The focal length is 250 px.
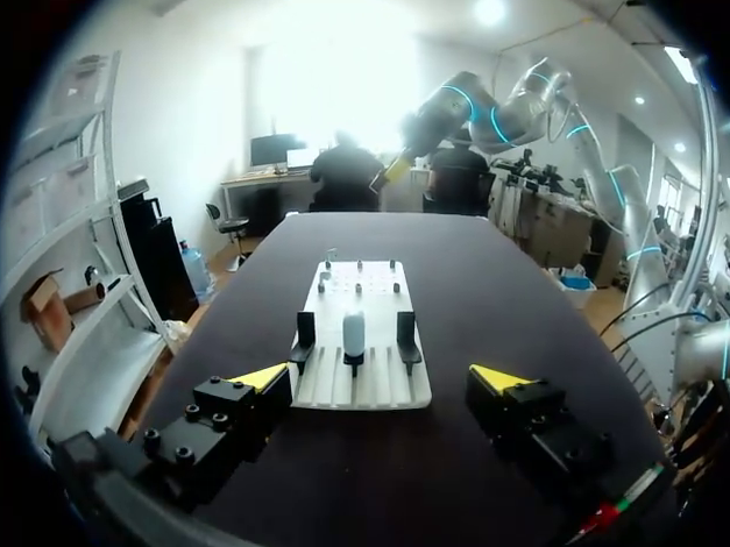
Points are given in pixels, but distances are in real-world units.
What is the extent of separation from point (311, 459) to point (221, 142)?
9.144ft

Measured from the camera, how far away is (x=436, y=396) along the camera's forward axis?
22.5cm

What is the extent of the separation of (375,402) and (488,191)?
1.82 meters

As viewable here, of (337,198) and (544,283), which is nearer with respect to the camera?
(544,283)

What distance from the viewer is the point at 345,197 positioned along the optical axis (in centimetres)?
157.4

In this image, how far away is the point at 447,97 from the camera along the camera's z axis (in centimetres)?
37.2

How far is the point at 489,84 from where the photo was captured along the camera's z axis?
1991mm

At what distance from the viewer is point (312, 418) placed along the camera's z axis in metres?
0.21

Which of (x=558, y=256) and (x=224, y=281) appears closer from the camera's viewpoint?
(x=558, y=256)

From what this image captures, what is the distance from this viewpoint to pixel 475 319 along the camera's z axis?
0.33 meters

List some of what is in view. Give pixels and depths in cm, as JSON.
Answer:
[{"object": "case", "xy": [354, 333], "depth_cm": 24.4}]

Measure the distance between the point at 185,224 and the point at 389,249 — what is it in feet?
6.69

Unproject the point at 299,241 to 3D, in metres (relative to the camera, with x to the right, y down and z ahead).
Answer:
(-0.161, -0.079, 0.587)

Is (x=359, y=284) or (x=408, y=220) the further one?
(x=408, y=220)

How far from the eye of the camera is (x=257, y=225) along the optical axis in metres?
2.51

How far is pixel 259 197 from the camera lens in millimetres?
2379

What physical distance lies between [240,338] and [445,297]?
31.6 centimetres

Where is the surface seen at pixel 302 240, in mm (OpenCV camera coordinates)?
(-156, -82, 592)
